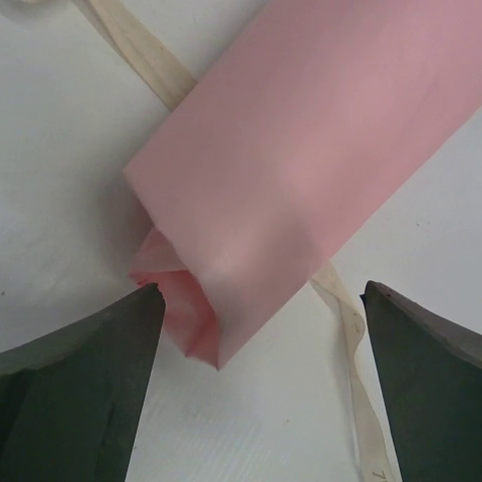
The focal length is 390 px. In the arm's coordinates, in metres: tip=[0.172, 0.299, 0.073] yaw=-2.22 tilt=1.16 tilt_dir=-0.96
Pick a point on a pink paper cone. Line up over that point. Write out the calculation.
Pink paper cone: pixel (316, 151)
Going straight down, the gripper lands at: (244, 294)
Gap right in the image ≈ 0.022 m
Gap up in the image ≈ 0.060 m
Image right, in the arm's axes = (cos(yaw), sin(yaw)) = (cos(-2.22), sin(-2.22)) = (-0.605, -0.797)
Image up, in the arm's axes = (-sin(yaw), cos(yaw)) = (0.797, -0.605)
Move = gap right · image right + gap up · image up = 0.022 · (-0.605, -0.797) + 0.060 · (0.797, -0.605) = (0.035, -0.054) m
Target = tip + move = (0.172, 0.299) + (0.035, -0.054) = (0.207, 0.245) m
Distance to move = √(0.035² + (-0.054)²) = 0.064 m
Lined up to begin with (within 0.02 m)? 0.064 ≥ 0.02, so no
